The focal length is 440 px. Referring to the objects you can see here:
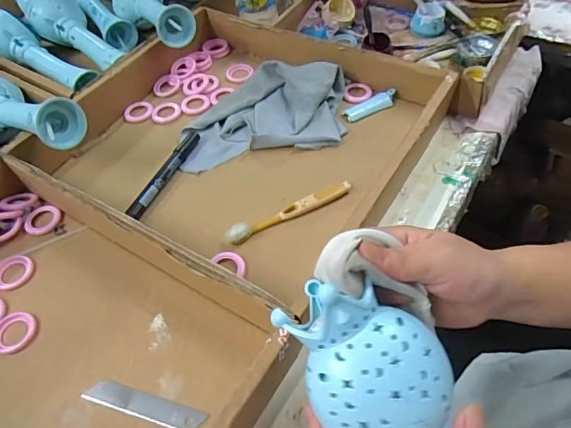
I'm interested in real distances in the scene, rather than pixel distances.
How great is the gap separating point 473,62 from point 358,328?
458 mm

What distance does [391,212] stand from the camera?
1.459 ft

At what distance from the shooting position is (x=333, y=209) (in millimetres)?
440

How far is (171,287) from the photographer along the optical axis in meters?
0.402

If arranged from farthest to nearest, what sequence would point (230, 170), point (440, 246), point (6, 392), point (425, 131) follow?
point (230, 170) → point (425, 131) → point (6, 392) → point (440, 246)

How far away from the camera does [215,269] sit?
353mm

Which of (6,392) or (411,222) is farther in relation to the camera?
(411,222)

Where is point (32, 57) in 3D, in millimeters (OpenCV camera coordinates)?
(-341, -211, 591)

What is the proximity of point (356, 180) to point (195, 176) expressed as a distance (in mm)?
176

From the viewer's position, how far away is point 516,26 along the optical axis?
54.5 centimetres

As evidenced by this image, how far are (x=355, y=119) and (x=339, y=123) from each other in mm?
25

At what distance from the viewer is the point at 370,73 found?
0.545m

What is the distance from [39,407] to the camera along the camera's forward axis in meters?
0.345

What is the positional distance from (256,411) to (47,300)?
0.726 feet

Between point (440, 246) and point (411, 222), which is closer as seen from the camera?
point (440, 246)

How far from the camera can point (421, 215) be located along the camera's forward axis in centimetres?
44.1

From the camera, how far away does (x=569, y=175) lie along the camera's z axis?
810 mm

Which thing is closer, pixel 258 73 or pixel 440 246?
pixel 440 246

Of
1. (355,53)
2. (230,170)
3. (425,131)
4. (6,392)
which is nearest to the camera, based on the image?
(6,392)

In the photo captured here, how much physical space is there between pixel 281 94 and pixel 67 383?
0.372m

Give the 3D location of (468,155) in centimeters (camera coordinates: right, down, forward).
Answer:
(20.3, -6.6, 48.7)

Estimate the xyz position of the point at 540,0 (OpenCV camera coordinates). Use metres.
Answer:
(0.383, -0.322, 0.659)

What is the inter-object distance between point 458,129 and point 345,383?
0.378 meters
